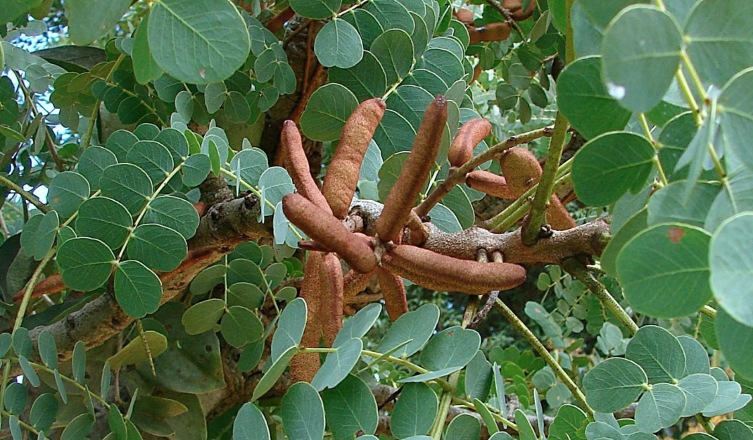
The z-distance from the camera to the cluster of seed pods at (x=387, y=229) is 0.579 metres.
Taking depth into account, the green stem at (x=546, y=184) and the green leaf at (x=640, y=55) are 0.183 metres apart.
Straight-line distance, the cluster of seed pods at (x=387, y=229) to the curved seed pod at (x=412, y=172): 0.040 metres.
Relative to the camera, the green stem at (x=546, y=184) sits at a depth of 0.609 metres.
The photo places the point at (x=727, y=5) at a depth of 0.448 metres.
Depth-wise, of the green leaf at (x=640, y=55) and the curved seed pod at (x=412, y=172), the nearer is the green leaf.
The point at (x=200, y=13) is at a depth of 0.515 metres.
